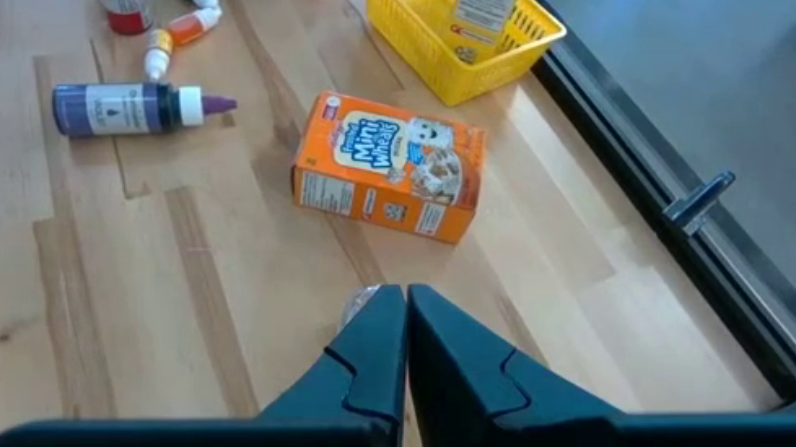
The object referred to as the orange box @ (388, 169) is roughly 0.120 m long.
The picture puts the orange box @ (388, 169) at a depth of 0.344 m.
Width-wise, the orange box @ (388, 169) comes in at 0.083 m.
